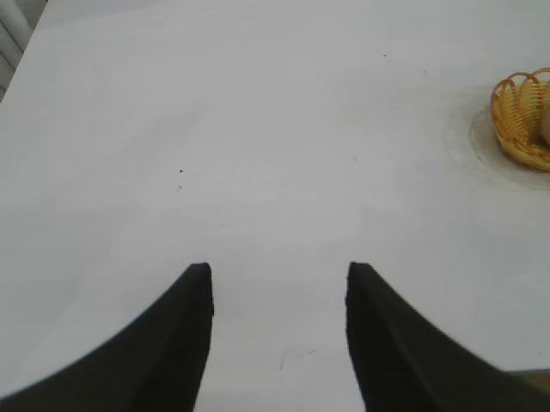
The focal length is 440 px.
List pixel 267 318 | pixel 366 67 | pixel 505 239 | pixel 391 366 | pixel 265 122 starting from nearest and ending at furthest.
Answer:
1. pixel 391 366
2. pixel 267 318
3. pixel 505 239
4. pixel 265 122
5. pixel 366 67

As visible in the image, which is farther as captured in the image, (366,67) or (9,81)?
(9,81)

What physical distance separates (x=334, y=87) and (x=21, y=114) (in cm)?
32.1

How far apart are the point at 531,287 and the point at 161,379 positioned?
35.1cm

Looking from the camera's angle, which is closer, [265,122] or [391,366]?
[391,366]

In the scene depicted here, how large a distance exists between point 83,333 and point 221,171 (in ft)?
0.569

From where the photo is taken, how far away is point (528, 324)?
1.088 ft

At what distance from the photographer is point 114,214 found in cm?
38.3

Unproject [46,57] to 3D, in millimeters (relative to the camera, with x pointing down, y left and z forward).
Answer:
(-153, 261, 500)

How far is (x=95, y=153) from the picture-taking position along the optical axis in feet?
1.381

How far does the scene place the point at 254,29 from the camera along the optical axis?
0.532 meters

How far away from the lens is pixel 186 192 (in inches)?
15.58

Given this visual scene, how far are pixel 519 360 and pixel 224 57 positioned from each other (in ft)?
1.320

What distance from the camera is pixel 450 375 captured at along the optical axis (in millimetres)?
71

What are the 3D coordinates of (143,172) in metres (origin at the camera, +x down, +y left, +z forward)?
(-0.021, 0.125, 0.409)

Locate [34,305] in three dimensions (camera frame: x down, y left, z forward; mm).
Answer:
(83, 185, 337)

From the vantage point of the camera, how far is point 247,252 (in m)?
0.363

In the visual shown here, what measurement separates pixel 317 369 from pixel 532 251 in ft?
0.663

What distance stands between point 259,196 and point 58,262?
171 millimetres

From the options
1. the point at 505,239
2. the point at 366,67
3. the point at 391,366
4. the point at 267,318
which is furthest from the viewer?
the point at 366,67

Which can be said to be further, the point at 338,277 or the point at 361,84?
the point at 361,84

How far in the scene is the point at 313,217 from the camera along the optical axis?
38.2 cm

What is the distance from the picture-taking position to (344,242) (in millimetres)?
369
